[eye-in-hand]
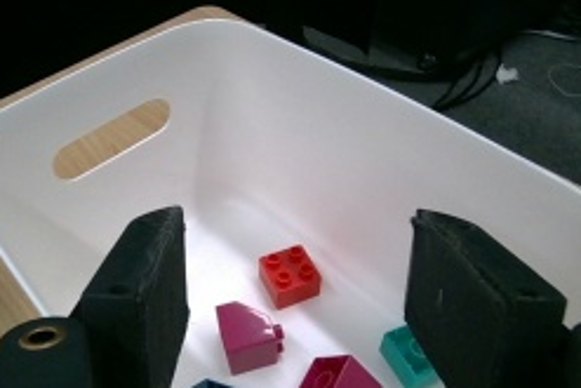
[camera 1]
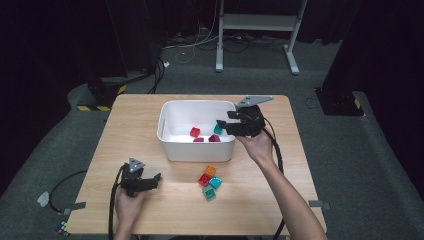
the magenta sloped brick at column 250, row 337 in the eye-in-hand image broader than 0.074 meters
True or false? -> False
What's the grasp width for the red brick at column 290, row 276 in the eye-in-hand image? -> 0.037 meters
